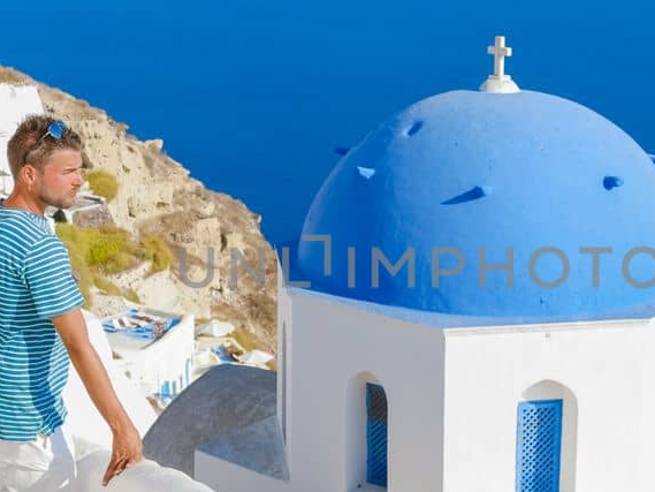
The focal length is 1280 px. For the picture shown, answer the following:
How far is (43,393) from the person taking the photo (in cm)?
340

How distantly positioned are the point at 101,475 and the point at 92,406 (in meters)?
1.19

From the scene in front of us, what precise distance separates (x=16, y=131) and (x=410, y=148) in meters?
5.29

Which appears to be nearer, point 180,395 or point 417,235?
point 417,235

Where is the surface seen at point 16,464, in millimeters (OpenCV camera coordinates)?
(-808, 573, 3422)

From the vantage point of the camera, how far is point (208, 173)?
4874cm

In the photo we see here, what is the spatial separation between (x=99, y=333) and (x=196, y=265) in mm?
27529

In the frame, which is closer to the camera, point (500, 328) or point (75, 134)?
point (75, 134)

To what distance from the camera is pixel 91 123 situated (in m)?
35.3

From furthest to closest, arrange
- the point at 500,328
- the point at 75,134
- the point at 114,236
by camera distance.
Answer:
the point at 114,236 > the point at 500,328 > the point at 75,134

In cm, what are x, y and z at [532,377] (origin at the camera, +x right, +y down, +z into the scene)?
(129, 83, 798)

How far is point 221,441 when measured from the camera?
31.6 feet

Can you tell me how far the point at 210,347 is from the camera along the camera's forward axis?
22922mm

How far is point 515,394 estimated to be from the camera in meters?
8.01

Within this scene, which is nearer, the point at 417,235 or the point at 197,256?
the point at 417,235

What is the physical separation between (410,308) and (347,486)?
4.57 feet

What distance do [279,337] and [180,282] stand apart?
21.2 metres

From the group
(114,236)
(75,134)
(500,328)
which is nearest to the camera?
(75,134)

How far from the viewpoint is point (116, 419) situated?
10.3 feet

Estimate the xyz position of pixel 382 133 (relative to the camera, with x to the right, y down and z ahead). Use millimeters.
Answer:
(386, -778, 8831)

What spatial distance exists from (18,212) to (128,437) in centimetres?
65

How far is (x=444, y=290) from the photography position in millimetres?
8056

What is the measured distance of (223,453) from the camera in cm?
946
